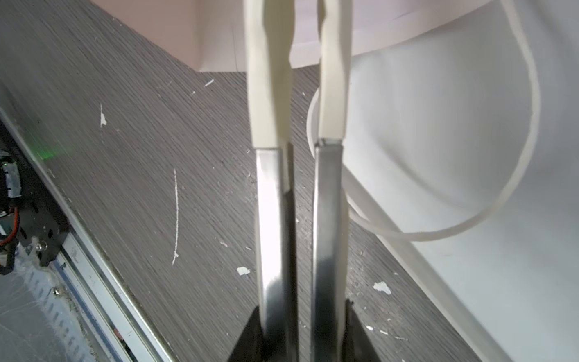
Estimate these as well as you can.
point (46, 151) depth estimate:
31.2 cm.
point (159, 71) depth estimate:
23.1 cm.
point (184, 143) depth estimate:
23.0 cm.
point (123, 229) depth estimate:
27.5 cm.
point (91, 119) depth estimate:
27.4 cm.
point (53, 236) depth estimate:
30.4 cm.
